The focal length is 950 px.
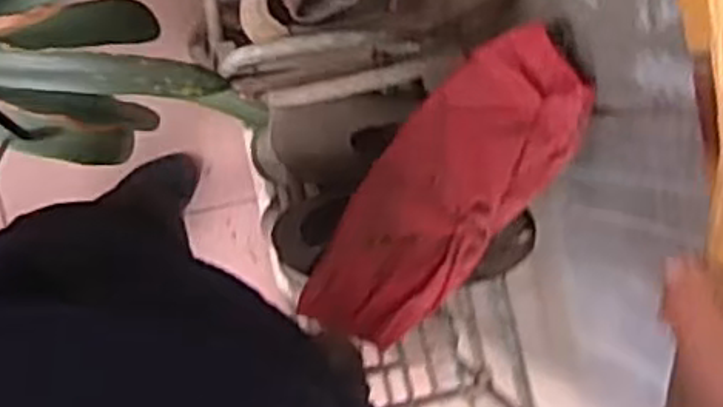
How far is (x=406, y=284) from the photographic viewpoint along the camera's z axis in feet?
3.24

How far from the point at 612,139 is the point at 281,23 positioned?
0.32 m

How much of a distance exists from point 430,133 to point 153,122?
1.724 feet

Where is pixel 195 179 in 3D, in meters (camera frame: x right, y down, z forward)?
(-0.253, -0.036, 1.437)

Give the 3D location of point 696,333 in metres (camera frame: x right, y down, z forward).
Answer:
(0.134, 0.052, 0.396)

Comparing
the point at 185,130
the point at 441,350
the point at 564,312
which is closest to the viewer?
the point at 564,312

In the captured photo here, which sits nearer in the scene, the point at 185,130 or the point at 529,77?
the point at 529,77

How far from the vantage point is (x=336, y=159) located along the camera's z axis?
93.2 centimetres

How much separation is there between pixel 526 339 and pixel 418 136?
1.203 ft

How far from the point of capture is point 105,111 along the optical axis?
1.07 metres

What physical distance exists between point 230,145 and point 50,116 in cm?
48.1

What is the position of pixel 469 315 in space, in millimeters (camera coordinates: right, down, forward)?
(137, 143, 1239)

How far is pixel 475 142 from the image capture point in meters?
0.92

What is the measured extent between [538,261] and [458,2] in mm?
351

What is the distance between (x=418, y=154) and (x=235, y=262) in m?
0.63

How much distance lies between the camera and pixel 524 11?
1.00 m

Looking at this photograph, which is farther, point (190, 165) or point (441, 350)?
point (190, 165)

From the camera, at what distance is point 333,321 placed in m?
0.97

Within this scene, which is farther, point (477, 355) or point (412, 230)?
point (477, 355)

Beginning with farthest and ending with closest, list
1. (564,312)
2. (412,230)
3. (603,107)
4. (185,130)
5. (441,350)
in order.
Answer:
(185,130) > (441,350) > (564,312) > (412,230) > (603,107)

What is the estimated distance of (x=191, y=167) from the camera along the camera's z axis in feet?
4.71

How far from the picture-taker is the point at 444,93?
904 mm

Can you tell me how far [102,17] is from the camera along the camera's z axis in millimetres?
1126
